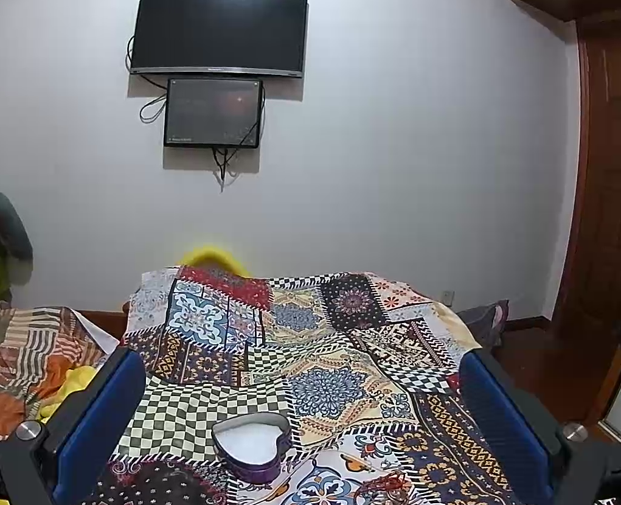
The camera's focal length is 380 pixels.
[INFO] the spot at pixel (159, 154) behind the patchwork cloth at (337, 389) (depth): 0.90 m.
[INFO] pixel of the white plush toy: White plush toy not visible.
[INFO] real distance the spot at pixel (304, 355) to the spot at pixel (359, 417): 0.23 m.
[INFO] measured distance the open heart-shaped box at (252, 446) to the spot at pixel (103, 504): 0.20 m.
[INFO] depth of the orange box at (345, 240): Can't see any orange box.
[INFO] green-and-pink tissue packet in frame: No.
